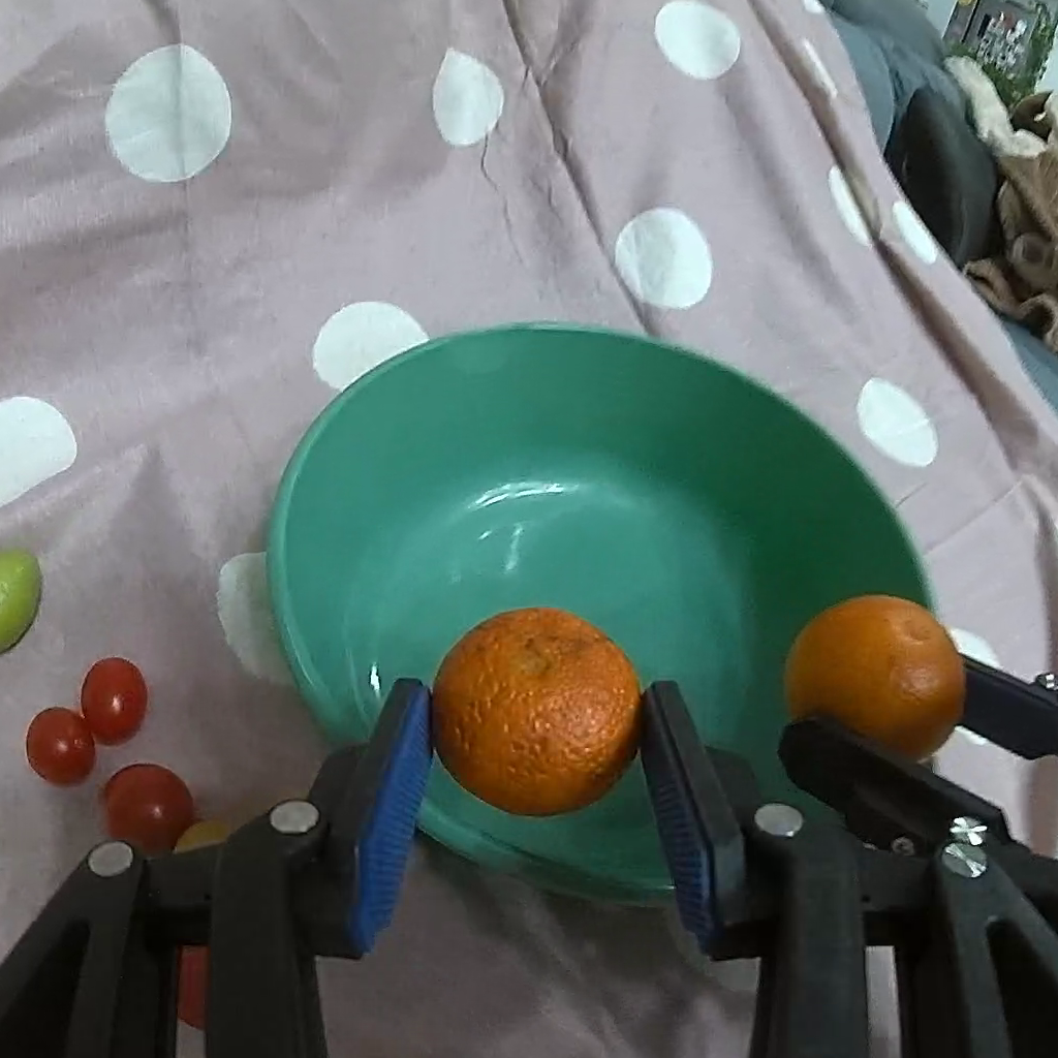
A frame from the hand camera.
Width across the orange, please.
Approx. 38 millimetres
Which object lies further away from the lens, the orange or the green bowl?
The green bowl
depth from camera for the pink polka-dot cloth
Approx. 244 millimetres
